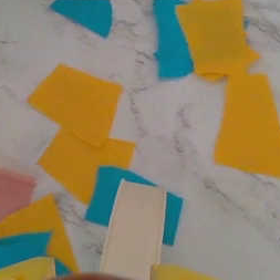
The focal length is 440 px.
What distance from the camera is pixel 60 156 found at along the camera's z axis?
28.5 cm

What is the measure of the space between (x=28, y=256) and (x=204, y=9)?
8.66 inches

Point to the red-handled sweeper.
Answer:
[134,241]

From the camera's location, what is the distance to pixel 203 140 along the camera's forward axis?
0.301 meters

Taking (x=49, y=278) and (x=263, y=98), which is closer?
(x=49, y=278)

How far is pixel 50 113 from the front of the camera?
0.970 feet

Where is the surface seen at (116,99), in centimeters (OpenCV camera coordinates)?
(-1.7, -2.9, 30.6)

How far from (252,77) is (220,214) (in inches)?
4.14

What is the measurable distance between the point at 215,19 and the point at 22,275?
287 millimetres

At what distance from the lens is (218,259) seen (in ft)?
0.890

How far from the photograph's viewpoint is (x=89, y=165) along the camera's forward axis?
0.934ft

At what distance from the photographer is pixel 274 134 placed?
12.14 inches

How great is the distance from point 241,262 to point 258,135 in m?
0.087

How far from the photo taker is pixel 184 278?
85 mm

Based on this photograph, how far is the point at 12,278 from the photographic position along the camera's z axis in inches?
3.23

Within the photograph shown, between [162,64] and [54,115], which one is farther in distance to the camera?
[162,64]

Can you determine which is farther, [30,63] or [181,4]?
[181,4]

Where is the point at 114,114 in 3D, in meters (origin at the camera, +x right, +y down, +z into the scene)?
(-0.018, -0.018, 0.301)
